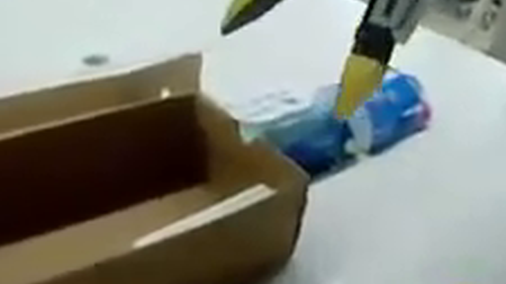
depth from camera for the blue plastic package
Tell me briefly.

Somewhere near 457 mm.

